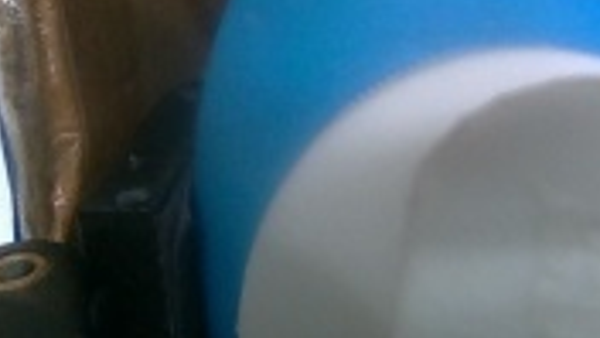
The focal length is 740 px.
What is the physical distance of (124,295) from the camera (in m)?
0.08

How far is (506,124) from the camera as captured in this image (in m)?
0.06

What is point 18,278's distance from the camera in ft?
0.24

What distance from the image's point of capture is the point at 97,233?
7.4cm

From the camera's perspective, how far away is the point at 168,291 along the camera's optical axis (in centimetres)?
7.6

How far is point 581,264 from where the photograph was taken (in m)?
0.06

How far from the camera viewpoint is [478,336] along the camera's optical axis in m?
0.06

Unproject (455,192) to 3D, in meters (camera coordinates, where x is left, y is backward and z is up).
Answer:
(-0.012, -0.057, -0.002)

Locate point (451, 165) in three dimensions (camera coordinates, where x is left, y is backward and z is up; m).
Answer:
(-0.012, -0.057, 0.000)

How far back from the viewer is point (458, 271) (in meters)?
0.06

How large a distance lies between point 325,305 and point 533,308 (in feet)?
0.05

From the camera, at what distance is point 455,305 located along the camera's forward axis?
58mm

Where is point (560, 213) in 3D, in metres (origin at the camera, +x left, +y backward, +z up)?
(-0.020, -0.057, -0.003)
